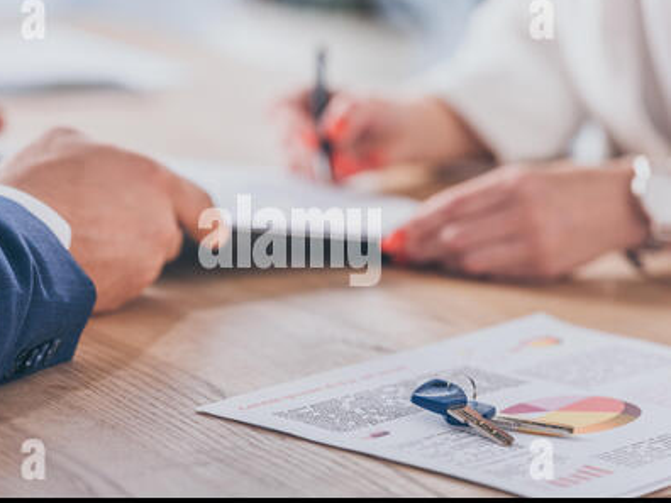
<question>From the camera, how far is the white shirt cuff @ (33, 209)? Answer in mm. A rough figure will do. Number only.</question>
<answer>1038</answer>
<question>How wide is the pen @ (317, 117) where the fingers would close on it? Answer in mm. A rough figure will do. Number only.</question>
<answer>8</answer>
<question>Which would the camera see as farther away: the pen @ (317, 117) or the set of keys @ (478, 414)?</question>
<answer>pen</answer>
